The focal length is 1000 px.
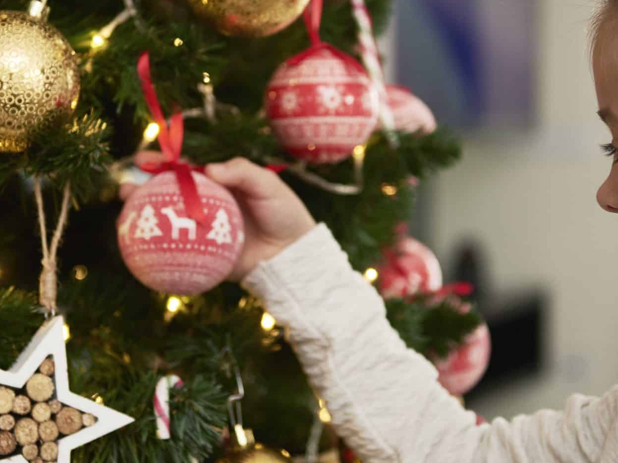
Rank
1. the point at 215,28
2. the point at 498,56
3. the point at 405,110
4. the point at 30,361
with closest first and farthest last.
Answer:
1. the point at 30,361
2. the point at 215,28
3. the point at 405,110
4. the point at 498,56

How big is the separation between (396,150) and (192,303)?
0.22 meters

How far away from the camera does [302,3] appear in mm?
729

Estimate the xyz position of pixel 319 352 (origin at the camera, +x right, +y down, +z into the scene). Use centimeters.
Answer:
(1, 10, 80)

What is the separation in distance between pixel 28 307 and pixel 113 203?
0.60 ft

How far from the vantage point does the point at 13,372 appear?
2.01 feet

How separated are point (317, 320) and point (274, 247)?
0.22ft

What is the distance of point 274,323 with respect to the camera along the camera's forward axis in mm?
814

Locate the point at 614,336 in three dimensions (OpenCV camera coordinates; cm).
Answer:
(85, 29, 280)

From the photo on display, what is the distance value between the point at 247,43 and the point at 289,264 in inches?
9.2

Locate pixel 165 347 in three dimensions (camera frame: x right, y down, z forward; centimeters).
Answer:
(-11, 9, 77)

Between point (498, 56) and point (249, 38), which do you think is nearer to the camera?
point (249, 38)

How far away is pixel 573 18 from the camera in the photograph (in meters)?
2.88

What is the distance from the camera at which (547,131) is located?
2.86 metres

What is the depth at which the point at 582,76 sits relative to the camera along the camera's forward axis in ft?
9.29

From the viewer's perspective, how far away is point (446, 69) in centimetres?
234

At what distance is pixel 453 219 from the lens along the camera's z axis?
2661mm

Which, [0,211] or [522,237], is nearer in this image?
[0,211]

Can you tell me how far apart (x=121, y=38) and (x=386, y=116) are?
32 cm

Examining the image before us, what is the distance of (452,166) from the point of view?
0.84 meters

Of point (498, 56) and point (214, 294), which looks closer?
point (214, 294)

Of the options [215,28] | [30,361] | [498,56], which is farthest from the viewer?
[498,56]

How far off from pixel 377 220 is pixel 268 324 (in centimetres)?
18
